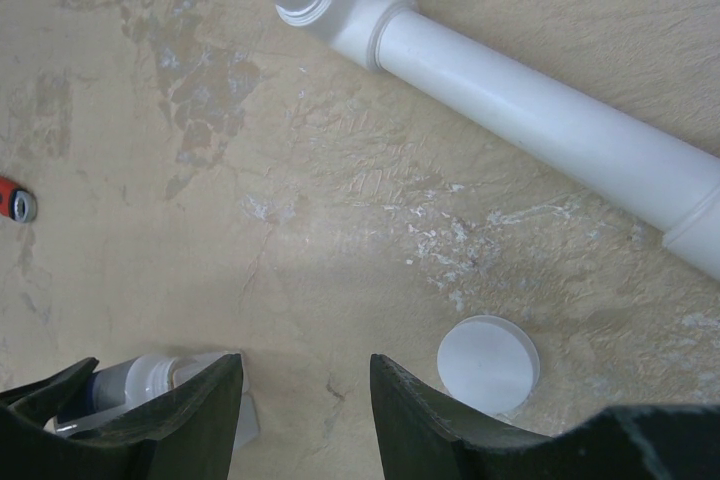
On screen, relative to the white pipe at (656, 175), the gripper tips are lower.
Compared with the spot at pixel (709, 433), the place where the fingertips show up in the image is higher.
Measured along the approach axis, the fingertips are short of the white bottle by 49 millimetres.
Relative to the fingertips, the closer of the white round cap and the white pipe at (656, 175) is the white round cap.
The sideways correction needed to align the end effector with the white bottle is 99 millimetres left.
